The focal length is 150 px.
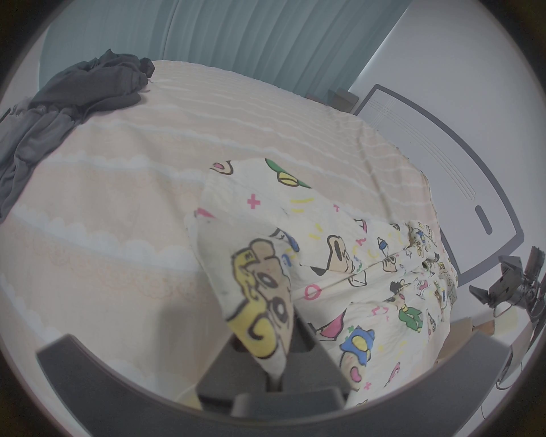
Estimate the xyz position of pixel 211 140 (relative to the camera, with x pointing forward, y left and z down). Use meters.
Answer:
(0.163, 0.076, -0.097)

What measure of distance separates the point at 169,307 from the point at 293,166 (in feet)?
0.66

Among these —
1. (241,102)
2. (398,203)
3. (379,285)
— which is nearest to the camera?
(379,285)

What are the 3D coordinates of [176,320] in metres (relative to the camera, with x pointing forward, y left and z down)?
(0.064, 0.055, 0.058)

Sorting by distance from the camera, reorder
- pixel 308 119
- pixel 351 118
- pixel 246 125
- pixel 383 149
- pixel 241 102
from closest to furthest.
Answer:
pixel 246 125 < pixel 241 102 < pixel 308 119 < pixel 383 149 < pixel 351 118

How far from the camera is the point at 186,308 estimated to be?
7.0cm

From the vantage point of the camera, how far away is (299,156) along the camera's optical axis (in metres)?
0.23

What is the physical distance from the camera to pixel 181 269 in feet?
0.27

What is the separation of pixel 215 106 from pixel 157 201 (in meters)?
0.24

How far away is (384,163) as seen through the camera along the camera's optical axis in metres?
0.46

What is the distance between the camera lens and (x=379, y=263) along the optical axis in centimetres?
15.1

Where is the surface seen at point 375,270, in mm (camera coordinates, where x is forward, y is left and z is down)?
(141, -117, 60)

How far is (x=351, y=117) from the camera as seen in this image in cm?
66.6

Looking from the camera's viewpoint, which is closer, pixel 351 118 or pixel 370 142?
pixel 370 142

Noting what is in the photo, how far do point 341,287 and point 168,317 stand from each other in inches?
5.07

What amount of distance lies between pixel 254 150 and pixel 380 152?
59.9 cm

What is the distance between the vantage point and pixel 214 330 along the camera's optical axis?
7.0 cm

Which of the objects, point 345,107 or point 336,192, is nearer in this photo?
point 336,192

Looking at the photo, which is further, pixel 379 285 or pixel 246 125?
pixel 246 125

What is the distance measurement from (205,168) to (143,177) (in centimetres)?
5.9

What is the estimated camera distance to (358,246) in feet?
0.49

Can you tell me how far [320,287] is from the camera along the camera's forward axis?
0.348 feet

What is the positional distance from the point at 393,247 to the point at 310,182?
0.525 feet
